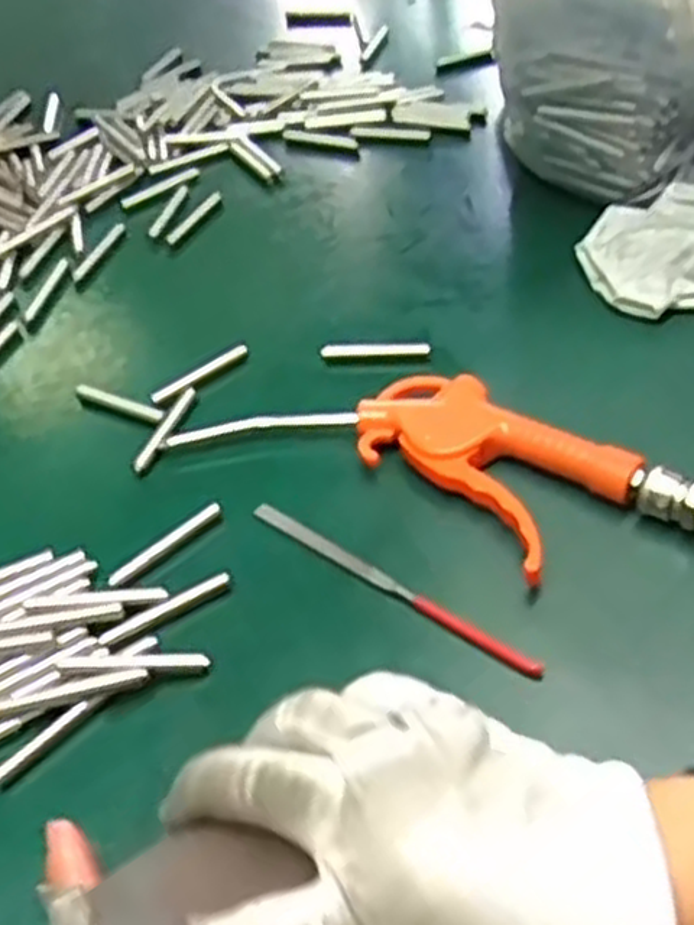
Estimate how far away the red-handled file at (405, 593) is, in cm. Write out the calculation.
Endpoints: (257, 507), (543, 676)
True size ≈ 14.5 cm
Apparent size = √((543 - 257)² + (676 - 507)²) = 332 px
Focal length ≈ 990 px
Distance = focal length · true size / apparent size = 990 · 14.5 / 332 = 43.2 cm
